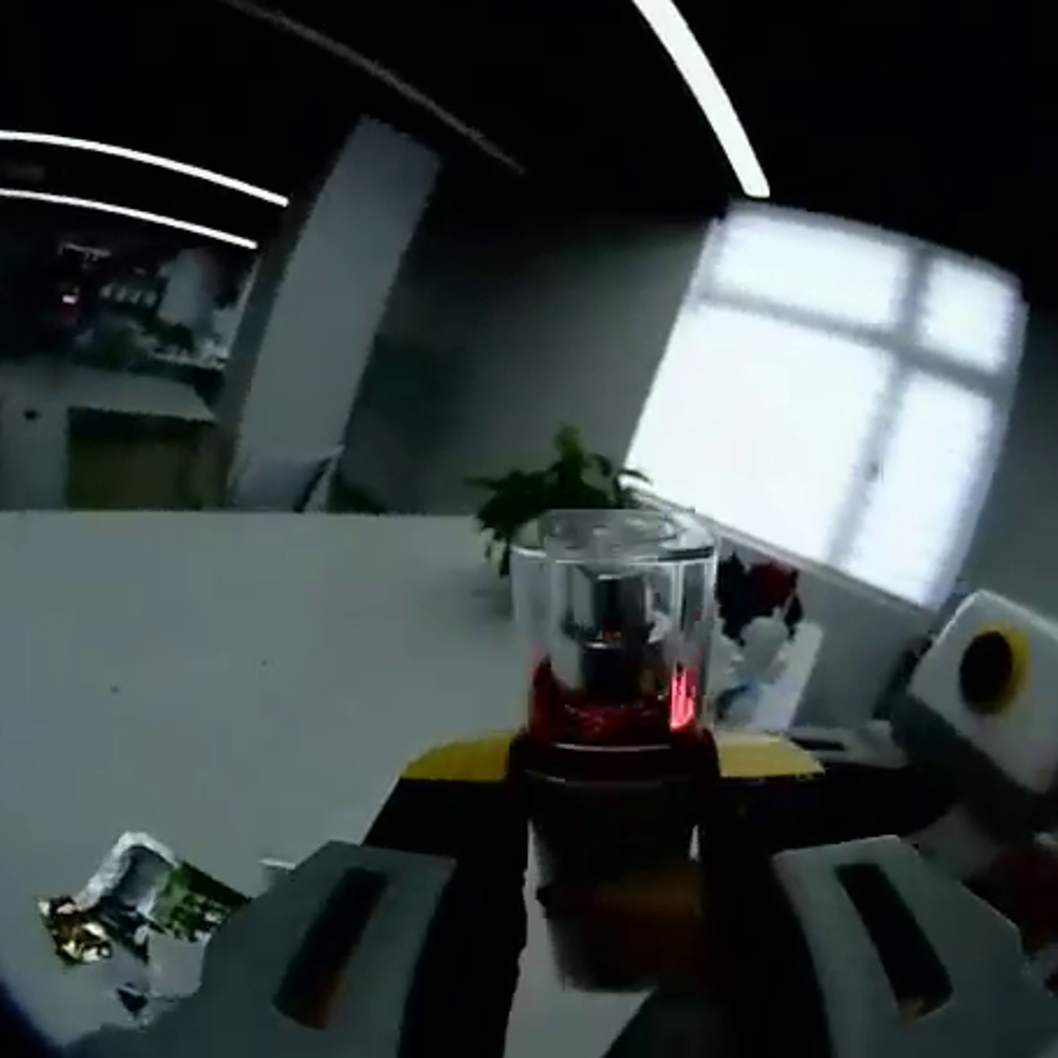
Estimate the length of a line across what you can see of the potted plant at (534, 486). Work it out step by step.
Actual size ≈ 30.4 cm
Opposite edges: (479, 505), (610, 462)
Size in the image = sqrt((610 - 479)^2 + (505 - 462)^2) = 138 px
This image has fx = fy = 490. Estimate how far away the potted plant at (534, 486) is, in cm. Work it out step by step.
Distance = focal length * actual size / size in the image = 490 * 30.4 / 138 = 107.9 cm
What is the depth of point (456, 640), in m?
0.816
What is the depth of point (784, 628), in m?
0.980
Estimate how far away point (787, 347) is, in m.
2.131
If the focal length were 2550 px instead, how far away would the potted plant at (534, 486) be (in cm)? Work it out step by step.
Distance = focal length * actual size / size in the image = 2550 * 30.4 / 138 = 561.7 cm
